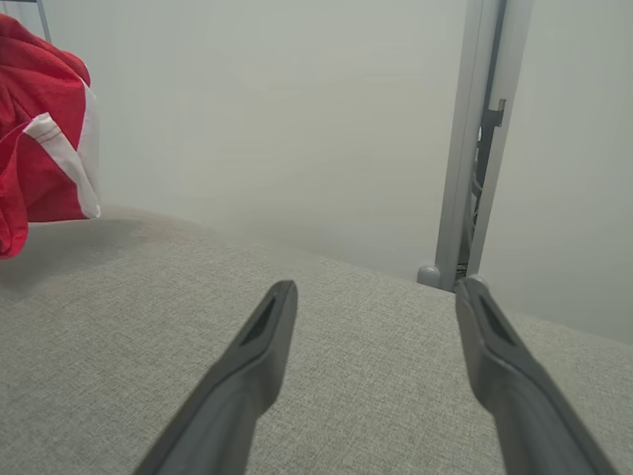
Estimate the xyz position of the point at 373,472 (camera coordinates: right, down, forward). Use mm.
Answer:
(25, 105, 170)

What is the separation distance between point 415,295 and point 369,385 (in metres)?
0.124

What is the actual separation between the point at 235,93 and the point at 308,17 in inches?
7.83

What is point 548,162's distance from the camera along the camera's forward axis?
1.591 ft

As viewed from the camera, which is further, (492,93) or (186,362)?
(492,93)

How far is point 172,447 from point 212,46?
773 millimetres

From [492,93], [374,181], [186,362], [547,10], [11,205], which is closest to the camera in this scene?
[186,362]

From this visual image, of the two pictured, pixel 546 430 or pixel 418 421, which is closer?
pixel 546 430

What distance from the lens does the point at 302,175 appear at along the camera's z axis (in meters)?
0.714

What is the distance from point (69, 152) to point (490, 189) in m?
0.488

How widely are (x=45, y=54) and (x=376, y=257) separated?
1.641 feet

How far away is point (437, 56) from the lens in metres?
0.514

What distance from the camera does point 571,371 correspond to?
0.760 feet

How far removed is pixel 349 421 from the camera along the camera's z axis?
0.196 m

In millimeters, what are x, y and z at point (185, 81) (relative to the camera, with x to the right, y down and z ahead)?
(-244, -294, 797)

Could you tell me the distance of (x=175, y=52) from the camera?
0.786m

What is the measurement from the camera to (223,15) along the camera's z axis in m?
0.690

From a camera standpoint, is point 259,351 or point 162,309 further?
point 162,309

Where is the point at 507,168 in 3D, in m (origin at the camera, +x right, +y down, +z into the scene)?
(0.262, -0.097, 0.520)

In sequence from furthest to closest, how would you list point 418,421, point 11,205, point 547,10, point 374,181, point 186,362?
point 374,181, point 547,10, point 11,205, point 186,362, point 418,421

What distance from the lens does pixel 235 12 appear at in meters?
0.674

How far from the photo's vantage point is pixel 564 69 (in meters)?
0.442

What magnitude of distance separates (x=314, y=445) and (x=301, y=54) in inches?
23.07
